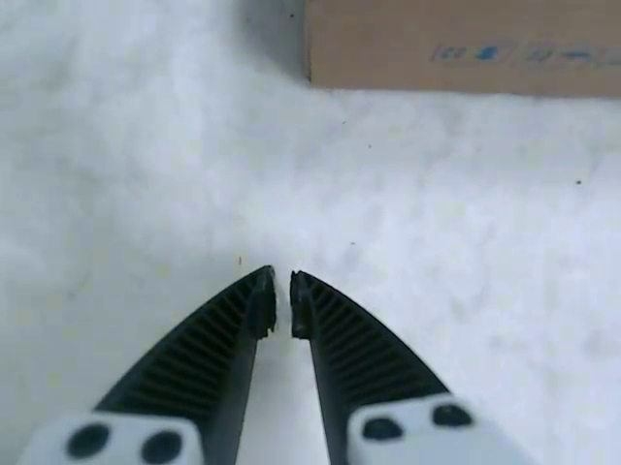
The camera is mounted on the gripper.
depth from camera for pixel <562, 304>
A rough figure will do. 15 centimeters
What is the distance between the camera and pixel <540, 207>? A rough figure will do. 16 centimeters
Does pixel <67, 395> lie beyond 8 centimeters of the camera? yes
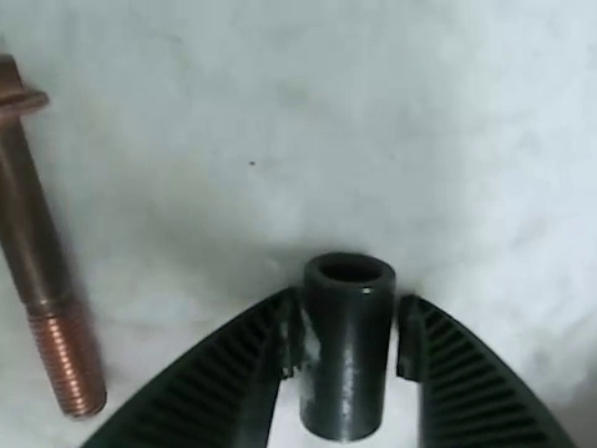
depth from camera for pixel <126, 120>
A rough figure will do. 12 centimeters
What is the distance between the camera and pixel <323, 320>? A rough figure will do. 12 centimeters
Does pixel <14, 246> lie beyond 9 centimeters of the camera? yes
